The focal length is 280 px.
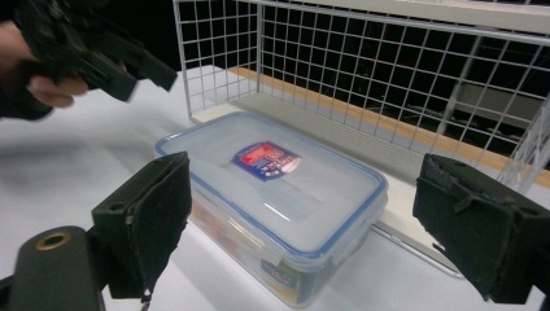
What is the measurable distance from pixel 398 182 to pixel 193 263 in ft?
0.783

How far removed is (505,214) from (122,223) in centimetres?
8.6

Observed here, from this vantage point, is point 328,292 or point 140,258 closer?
point 140,258

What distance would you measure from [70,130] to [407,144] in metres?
0.504

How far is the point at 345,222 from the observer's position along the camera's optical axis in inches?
7.78

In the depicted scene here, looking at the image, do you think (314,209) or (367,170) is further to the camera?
(367,170)

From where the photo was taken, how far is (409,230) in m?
0.267

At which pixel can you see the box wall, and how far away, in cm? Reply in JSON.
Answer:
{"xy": [286, 268], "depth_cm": 18.2}

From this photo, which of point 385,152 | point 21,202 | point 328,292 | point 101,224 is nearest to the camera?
point 101,224

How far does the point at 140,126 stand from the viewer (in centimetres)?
43.5

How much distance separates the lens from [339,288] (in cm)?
22.8

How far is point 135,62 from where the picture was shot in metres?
0.304

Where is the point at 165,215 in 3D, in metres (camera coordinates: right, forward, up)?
(-0.030, 0.077, -0.017)

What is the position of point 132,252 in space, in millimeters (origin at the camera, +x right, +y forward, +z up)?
(-32, 63, -22)

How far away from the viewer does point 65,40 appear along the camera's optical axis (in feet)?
0.762

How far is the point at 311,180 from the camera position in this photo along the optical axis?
9.20 inches

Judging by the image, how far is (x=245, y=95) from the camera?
0.550 m

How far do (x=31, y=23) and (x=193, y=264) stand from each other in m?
0.242
